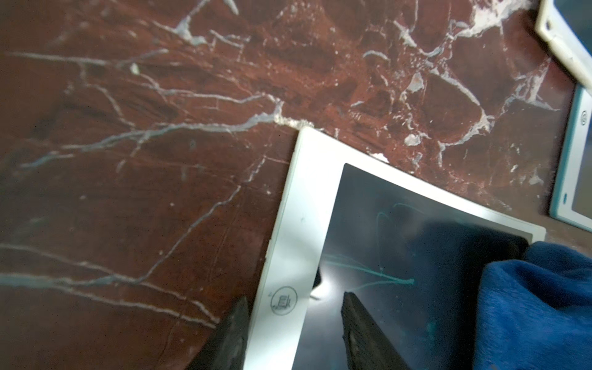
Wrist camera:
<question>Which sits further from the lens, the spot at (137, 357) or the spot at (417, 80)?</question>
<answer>spot at (417, 80)</answer>
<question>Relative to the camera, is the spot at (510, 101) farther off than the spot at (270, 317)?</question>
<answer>yes</answer>
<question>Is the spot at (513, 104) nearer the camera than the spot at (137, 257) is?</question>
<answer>no</answer>
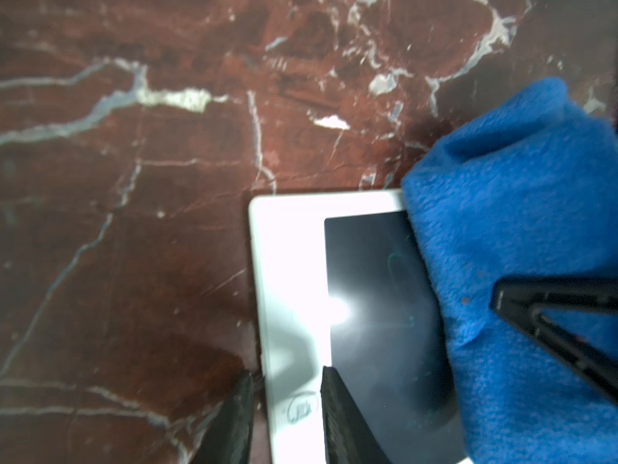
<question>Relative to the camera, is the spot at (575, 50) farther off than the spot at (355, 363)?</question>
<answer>yes</answer>
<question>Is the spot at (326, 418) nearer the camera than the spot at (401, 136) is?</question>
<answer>yes</answer>
